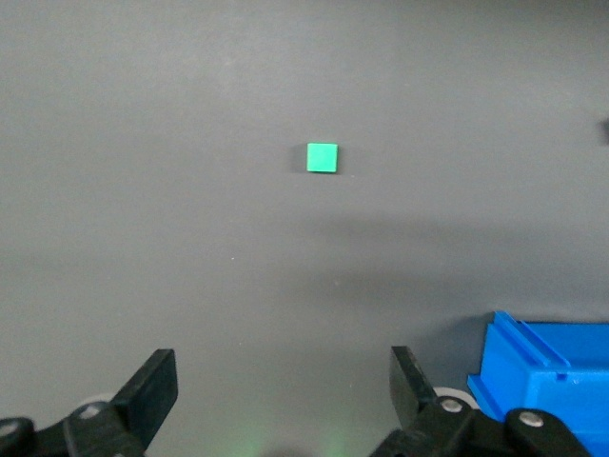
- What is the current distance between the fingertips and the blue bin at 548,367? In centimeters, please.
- 39.4 centimeters.
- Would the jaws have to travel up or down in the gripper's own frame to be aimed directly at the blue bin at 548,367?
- Down.
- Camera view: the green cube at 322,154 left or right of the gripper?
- Right.
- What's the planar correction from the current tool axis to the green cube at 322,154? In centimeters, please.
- Right: 2.9 centimeters; up: 13.5 centimeters.
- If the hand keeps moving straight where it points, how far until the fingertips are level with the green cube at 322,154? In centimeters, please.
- 32.8 centimeters.
